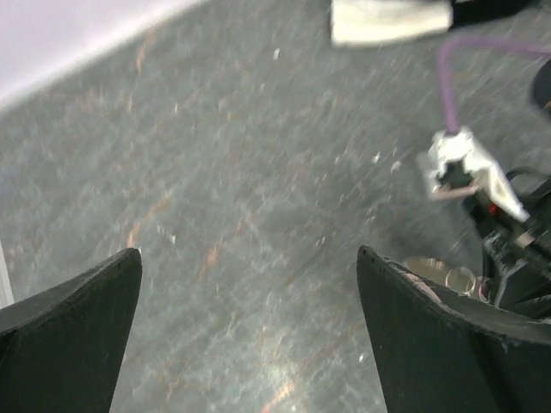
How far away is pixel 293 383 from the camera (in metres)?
0.396

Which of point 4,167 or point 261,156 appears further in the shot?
point 4,167

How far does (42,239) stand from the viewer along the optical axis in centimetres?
48.3

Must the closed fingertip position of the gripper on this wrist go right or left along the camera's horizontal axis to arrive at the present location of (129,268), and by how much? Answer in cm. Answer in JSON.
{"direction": "left", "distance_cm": 4.2}

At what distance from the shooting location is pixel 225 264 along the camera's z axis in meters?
0.441

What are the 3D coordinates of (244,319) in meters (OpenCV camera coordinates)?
(-0.036, 0.129, 0.421)

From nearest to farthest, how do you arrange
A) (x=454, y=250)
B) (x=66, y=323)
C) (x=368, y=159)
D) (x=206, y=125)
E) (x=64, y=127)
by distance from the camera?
(x=66, y=323)
(x=454, y=250)
(x=368, y=159)
(x=206, y=125)
(x=64, y=127)

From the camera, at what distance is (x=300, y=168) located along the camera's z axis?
462 millimetres

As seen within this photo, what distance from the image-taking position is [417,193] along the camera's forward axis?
435 millimetres

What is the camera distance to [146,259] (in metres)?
0.456

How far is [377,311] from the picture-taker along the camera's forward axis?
12.7cm

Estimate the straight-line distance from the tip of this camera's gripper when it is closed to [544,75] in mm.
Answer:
225

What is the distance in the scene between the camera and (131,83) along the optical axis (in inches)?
21.01

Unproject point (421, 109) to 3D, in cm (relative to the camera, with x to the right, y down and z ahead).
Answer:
(17.6, -11.8, 46.2)

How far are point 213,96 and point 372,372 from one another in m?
0.390

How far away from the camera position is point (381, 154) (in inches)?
17.84

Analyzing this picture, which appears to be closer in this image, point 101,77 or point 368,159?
point 368,159

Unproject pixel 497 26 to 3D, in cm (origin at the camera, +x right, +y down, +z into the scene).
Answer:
(27.6, -22.5, 47.9)

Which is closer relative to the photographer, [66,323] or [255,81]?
[66,323]

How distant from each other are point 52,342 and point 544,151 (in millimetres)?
502

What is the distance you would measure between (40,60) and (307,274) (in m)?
0.515

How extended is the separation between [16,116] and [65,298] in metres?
0.597

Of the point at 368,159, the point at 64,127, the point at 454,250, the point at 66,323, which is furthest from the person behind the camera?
the point at 64,127

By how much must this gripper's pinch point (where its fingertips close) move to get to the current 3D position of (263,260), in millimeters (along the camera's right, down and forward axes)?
(-4, 44, 288)

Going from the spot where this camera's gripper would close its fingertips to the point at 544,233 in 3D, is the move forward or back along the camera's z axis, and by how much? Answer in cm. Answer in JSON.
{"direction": "forward", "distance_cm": 11.3}

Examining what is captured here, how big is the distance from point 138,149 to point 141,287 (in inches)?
7.43

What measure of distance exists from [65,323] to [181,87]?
1.590 ft
